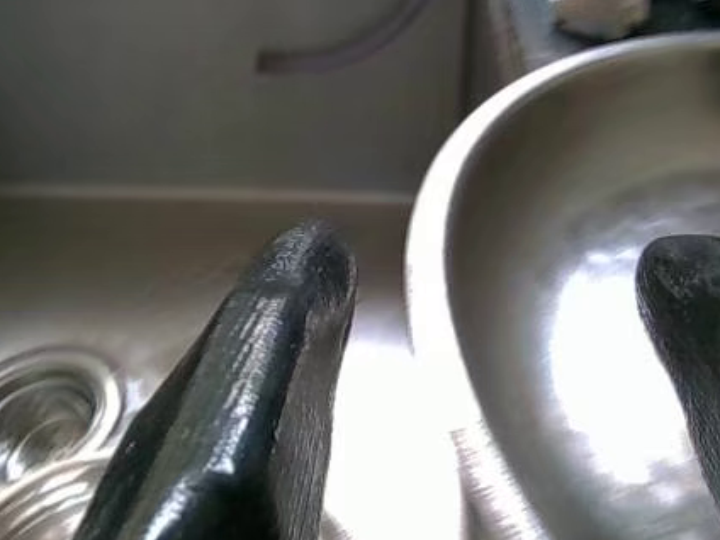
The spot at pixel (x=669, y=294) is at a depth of 9cm.
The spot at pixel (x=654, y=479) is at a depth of 12cm.
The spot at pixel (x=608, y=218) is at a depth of 16cm.
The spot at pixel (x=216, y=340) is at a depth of 7cm.
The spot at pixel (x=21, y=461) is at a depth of 43cm.
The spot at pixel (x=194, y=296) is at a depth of 50cm.
